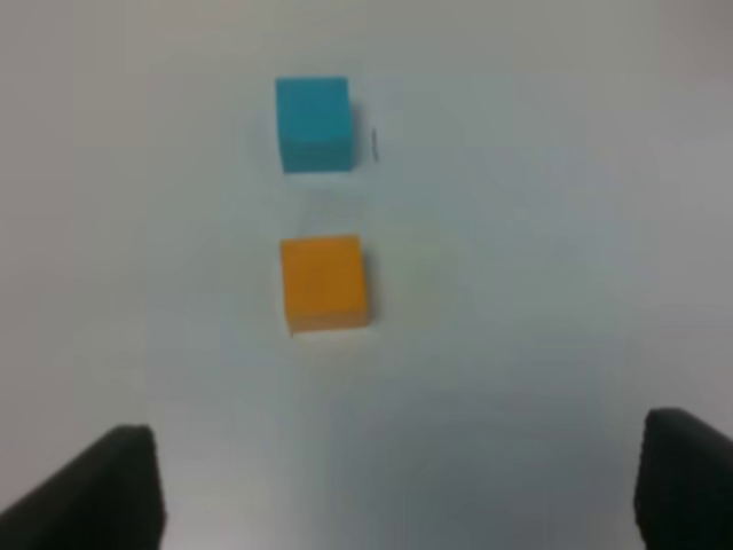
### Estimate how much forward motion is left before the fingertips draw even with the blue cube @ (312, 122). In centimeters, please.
Looks like 27.6 cm.

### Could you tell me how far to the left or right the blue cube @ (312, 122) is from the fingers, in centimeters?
From here, 3.2 cm left.

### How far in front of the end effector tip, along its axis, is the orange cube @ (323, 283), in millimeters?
That'd be 215 mm.

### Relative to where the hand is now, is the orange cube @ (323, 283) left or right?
Looks like left.

